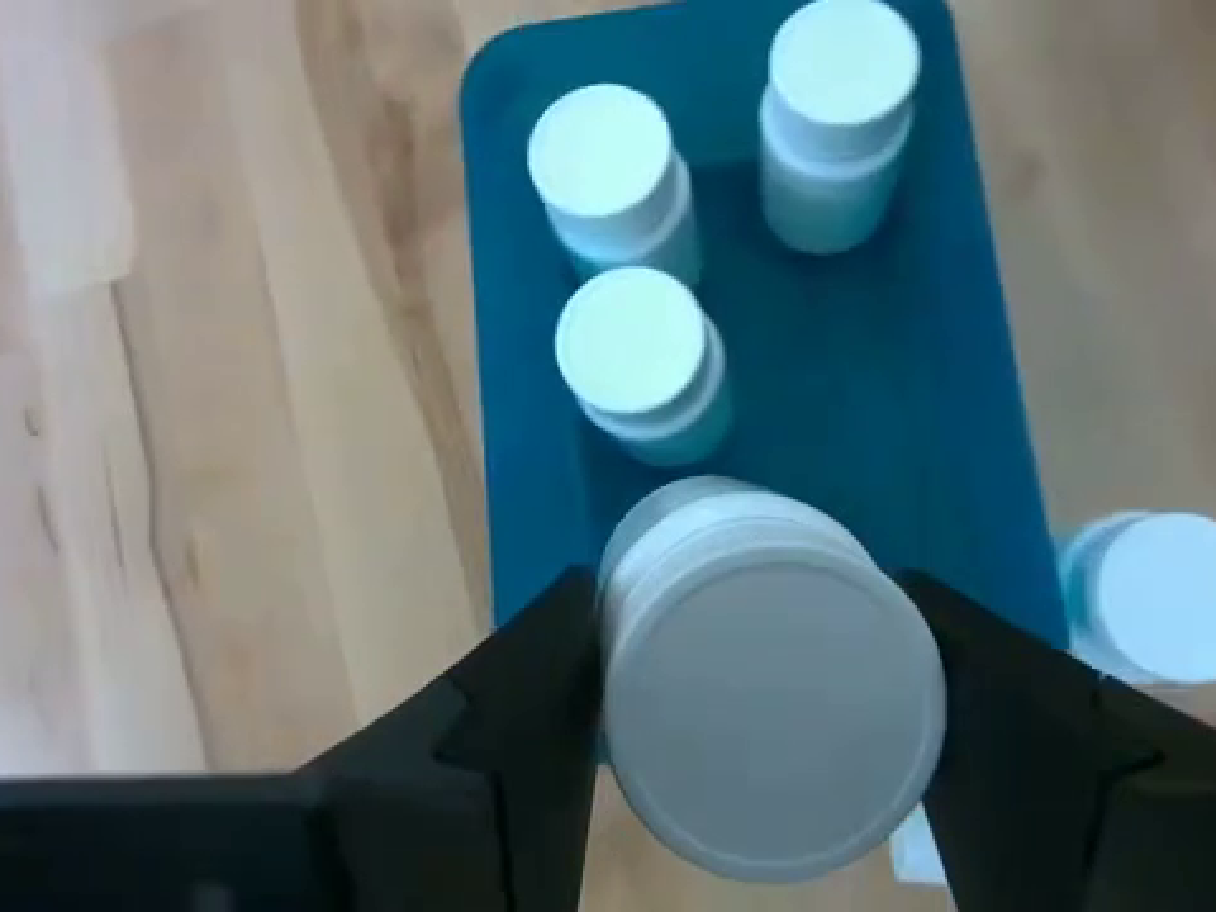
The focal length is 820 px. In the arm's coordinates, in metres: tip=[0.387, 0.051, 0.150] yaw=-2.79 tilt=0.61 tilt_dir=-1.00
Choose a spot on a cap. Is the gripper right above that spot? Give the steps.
Cap: pixel (776, 692)
Spot straight below the gripper: (749, 612)
Error right in the picture ≈ 0.005 m
Error up in the picture ≈ -0.010 m
Picture right, in the arm's axes = (cos(yaw), sin(yaw)) = (cos(-2.79), sin(-2.79)) = (-0.939, -0.344)
Picture up, in the arm's axes = (-sin(yaw), cos(yaw)) = (0.344, -0.939)
Move = error right * picture right + error up * picture up = 0.005 * (-0.939, -0.344) + (-0.010) * (0.344, -0.939) = (-0.008, 0.008) m
Target = tip + move = (0.387, 0.051) + (-0.008, 0.008) = (0.379, 0.059) m
Distance to move = sqrt((-0.008)^2 + 0.008^2) = 0.011 m
Lined up (within 0.02 m)? 0.011 < 0.02, so yes
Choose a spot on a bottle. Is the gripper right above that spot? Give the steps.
Bottle: pixel (844, 54)
Spot straight below the gripper: (749, 612)
Error right in the picture ≈ 0.023 m
Error up in the picture ≈ 0.136 m
Picture right, in the arm's axes = (cos(yaw), sin(yaw)) = (cos(-2.79), sin(-2.79)) = (-0.939, -0.344)
Picture up, in the arm's axes = (-sin(yaw), cos(yaw)) = (0.344, -0.939)
Move = error right * picture right + error up * picture up = 0.023 * (-0.939, -0.344) + 0.136 * (0.344, -0.939) = (0.025, -0.136) m
Target = tip + move = (0.387, 0.051) + (0.025, -0.136) = (0.412, -0.085) m
Distance to move = sqrt(0.025^2 + (-0.136)^2) = 0.138 m
Lined up (within 0.02 m)? 0.138 >= 0.02, so no
